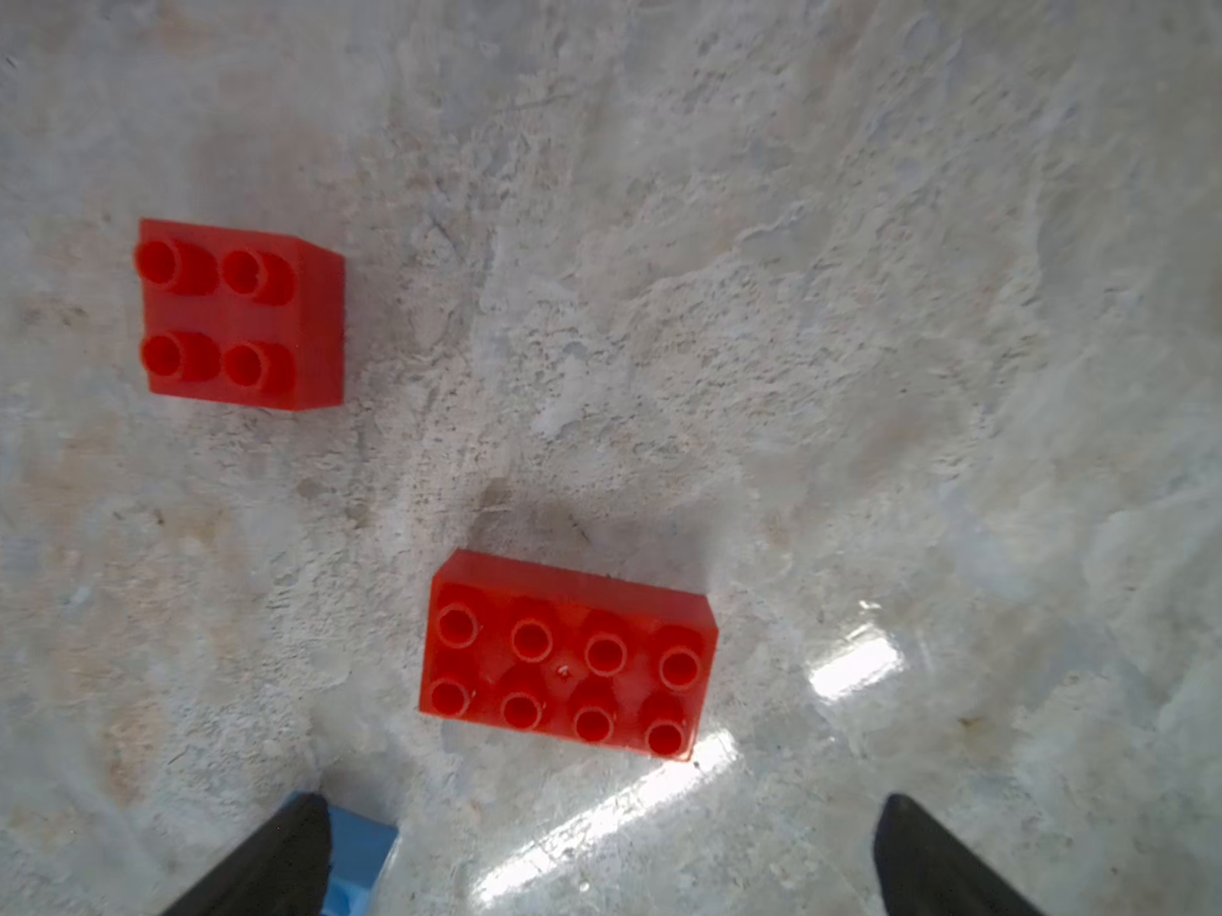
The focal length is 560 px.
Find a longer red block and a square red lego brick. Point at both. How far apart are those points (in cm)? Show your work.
Longer red block: pixel (566, 654), depth ≈ 12.5 cm
Square red lego brick: pixel (241, 291), depth ≈ 11.0 cm
Gap in the image plane ≈ 9.3 cm
Depth gap = 12.5 - 11.0 = 1.5 cm
Straight-line distance = √(gap in the image plane² + depth gap²) = √(9.3² + 1.5²) = 9.4 cm
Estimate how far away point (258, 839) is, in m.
0.084
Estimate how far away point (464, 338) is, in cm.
13.2
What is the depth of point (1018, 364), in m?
0.128
